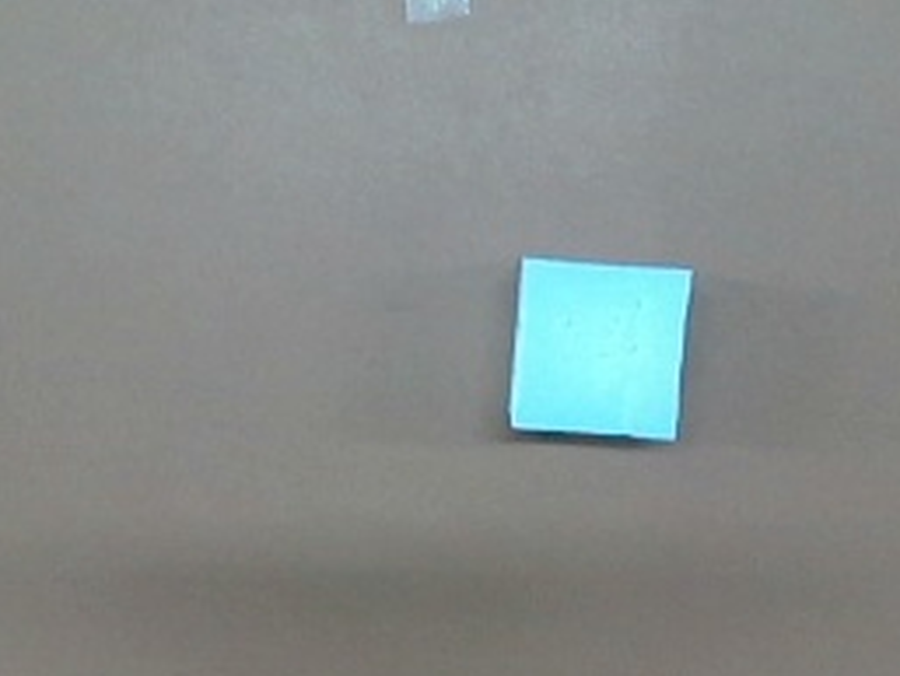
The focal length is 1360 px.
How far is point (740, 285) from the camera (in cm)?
53.4
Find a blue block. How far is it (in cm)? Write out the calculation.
Location: (597, 323)
Opposite edges: (514, 342), (682, 356)
Span in the image = sqrt((682 - 514)^2 + (356 - 342)^2) = 169 px
Real span: about 6.3 cm
Depth = focal length * real span / span in the image = 1360 * 6.3 / 169 = 50.7 cm
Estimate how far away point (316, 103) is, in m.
0.525
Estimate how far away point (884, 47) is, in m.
0.513
